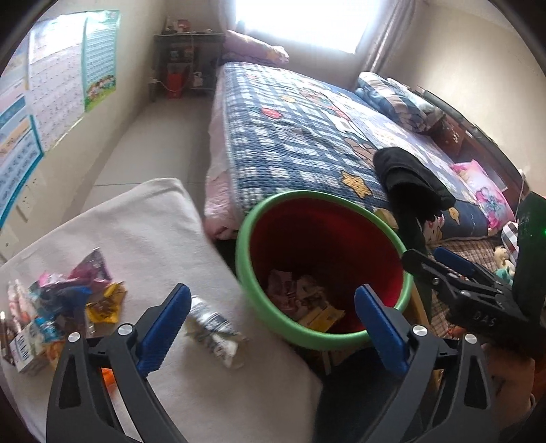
camera range to the table near (164, 225): 0.318 meters.
estimated depth of pixel (206, 156): 1.172 meters.
true distance pixel (220, 178) to the bed near (300, 136): 0.289 meters.
spatial distance pixel (383, 133) to the table near (164, 225): 1.124 meters.
depth to the bed near (300, 136): 0.551 meters.
